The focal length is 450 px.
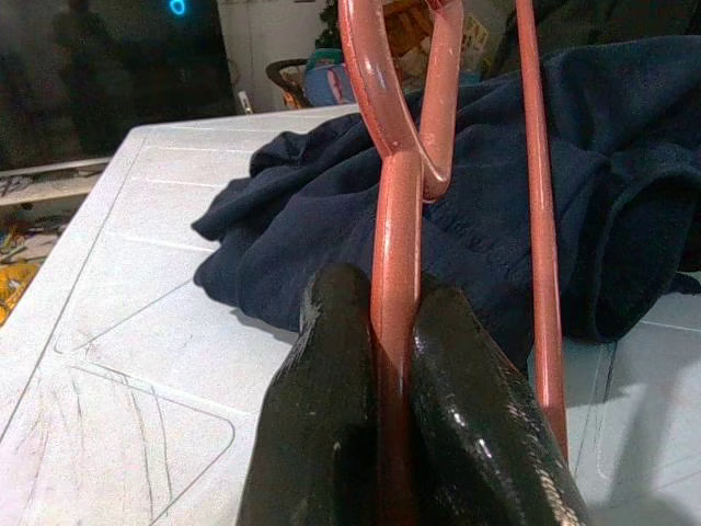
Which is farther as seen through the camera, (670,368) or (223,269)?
(223,269)

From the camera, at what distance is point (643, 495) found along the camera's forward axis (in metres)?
0.14

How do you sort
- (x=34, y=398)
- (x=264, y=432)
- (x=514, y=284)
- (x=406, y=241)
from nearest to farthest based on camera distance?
1. (x=264, y=432)
2. (x=406, y=241)
3. (x=514, y=284)
4. (x=34, y=398)

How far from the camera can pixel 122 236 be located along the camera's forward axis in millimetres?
352

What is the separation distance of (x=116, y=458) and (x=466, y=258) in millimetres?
151

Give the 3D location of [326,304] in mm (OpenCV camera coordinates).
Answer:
(-4, 7, 76)

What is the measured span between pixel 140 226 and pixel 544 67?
1.040ft

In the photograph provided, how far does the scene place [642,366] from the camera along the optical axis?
18.8cm

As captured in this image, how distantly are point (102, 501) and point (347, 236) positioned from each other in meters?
0.13

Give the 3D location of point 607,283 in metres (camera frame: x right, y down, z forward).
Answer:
(0.109, 0.008, 0.189)

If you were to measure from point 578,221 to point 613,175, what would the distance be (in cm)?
2.6

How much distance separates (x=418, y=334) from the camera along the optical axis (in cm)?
6.9

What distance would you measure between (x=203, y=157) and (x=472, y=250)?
461mm

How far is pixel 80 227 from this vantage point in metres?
0.38

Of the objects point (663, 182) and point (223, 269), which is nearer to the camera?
point (663, 182)

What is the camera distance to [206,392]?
0.636 feet

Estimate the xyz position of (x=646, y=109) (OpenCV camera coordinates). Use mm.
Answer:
(122, -64, 183)

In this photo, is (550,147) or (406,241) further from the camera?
(550,147)

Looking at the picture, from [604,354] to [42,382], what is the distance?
0.26 m

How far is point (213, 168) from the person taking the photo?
0.50 m

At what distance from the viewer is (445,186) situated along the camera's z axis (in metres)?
0.10

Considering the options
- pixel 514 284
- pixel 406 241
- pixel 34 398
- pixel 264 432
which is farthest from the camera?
pixel 34 398

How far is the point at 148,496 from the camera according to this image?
15.2 centimetres
